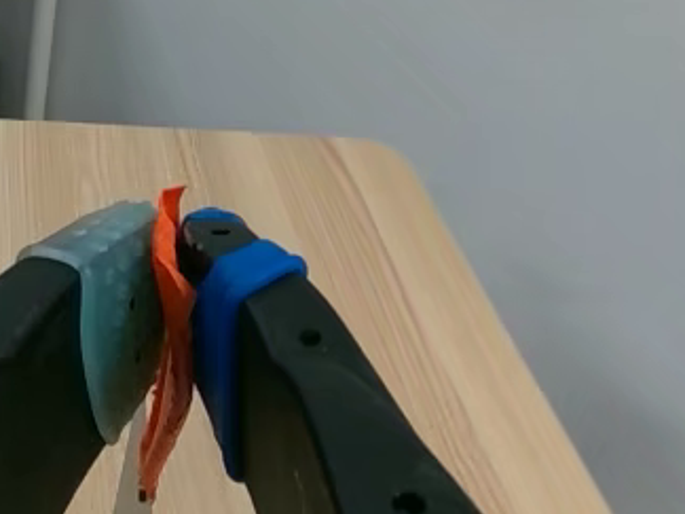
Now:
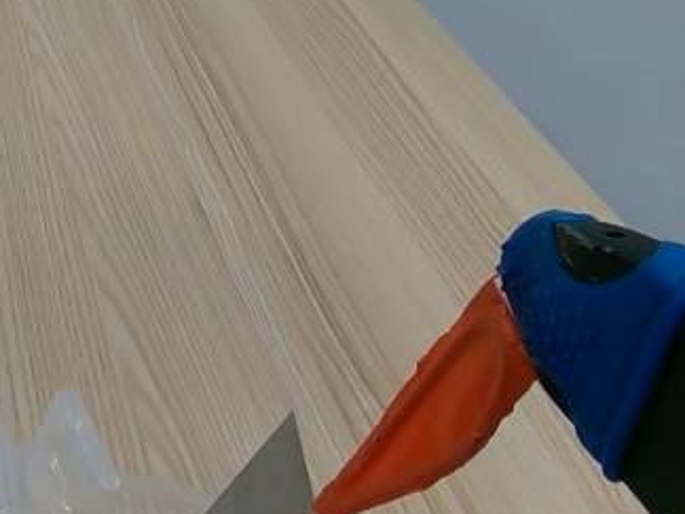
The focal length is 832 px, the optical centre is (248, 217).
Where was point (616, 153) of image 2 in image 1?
[623, 318]
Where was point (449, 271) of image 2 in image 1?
hidden
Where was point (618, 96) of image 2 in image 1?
[627, 268]
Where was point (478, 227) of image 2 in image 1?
[443, 451]
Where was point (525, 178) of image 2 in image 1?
[495, 401]
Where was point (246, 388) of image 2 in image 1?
out of view
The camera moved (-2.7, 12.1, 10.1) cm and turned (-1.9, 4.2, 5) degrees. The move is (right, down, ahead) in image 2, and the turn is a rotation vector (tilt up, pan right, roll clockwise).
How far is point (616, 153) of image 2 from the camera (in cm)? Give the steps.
In image 1: (623, 318)
Lens distortion: small
With the camera's turn undone = (623, 318) rotated by (1.9, -4.2, -5) degrees = (557, 258)
Shift in y = 258 - 153 = 105 px
Pixels from centre = 258 - 217 = 41 px
Depth = (focal length · move down - pixels from centre · move ahead) / shift = (832 · 12.1 - 41 · 10.1) / 105 = (10067.2 - 414.1) / 105 = 9653.1 / 105 = 91.9 cm
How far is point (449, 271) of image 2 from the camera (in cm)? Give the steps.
In image 1: hidden, so can't triangulate
Estimated depth ≈ 42.5 cm
